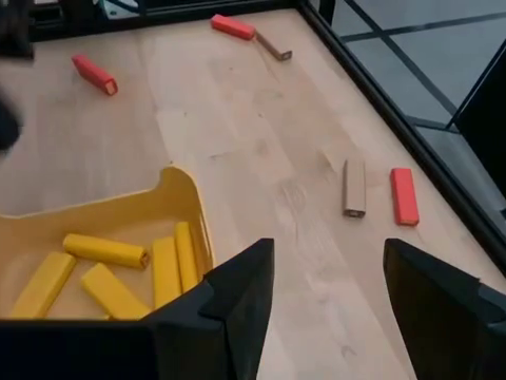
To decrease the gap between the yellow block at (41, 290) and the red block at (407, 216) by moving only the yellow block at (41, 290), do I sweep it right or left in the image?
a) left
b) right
b) right

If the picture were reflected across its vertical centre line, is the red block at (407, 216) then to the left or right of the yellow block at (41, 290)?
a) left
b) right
a) left

